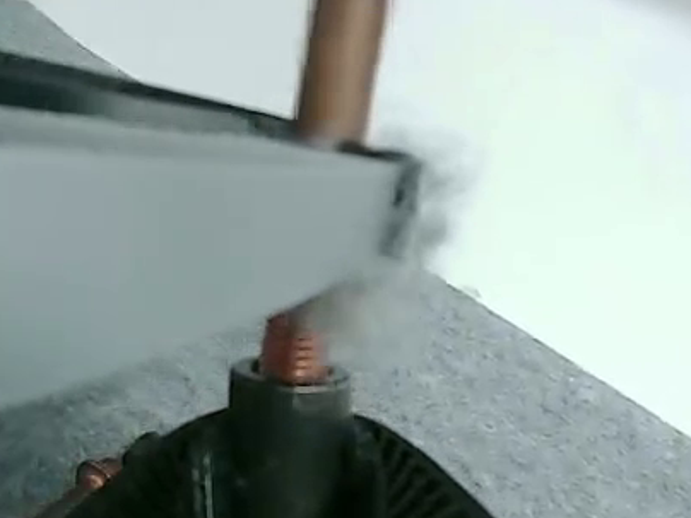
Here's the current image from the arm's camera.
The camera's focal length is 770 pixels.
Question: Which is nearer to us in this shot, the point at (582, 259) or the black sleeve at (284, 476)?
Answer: black sleeve at (284, 476)

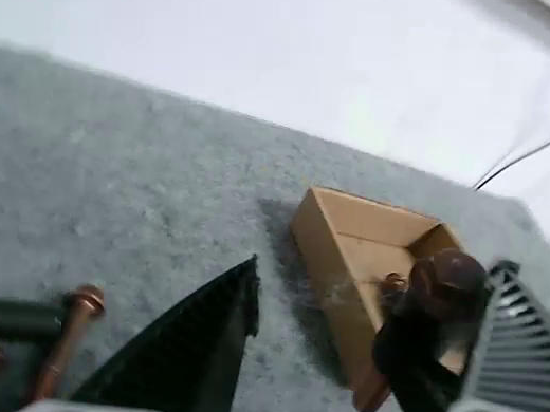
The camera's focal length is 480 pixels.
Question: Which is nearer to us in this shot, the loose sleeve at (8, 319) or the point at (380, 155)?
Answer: loose sleeve at (8, 319)

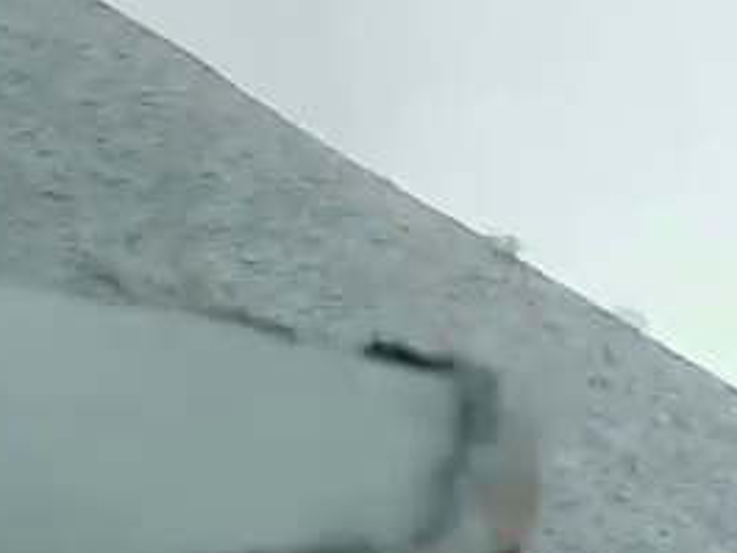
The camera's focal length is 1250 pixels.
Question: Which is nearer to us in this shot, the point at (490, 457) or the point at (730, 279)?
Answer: point at (490, 457)

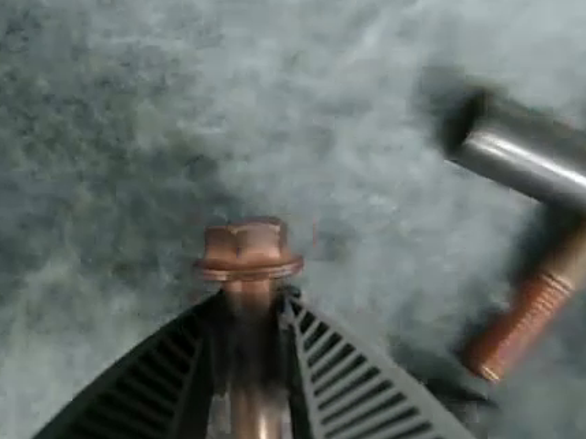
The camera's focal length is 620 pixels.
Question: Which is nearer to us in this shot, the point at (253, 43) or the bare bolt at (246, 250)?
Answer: bare bolt at (246, 250)

